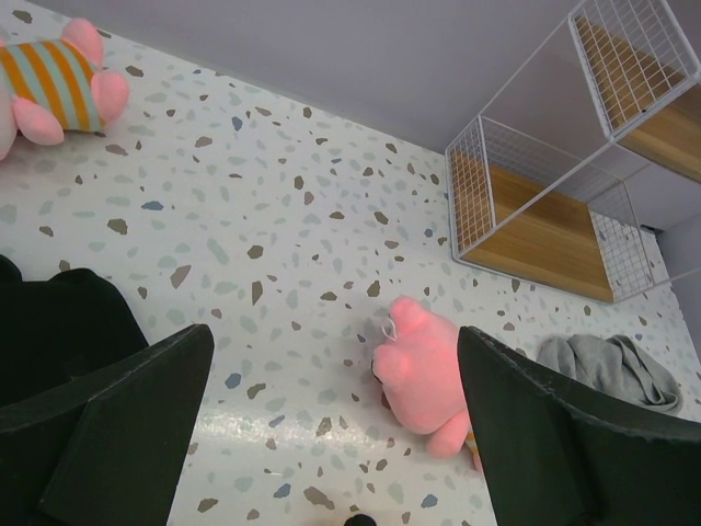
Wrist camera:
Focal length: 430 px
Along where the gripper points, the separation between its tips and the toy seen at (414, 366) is 4 inches.
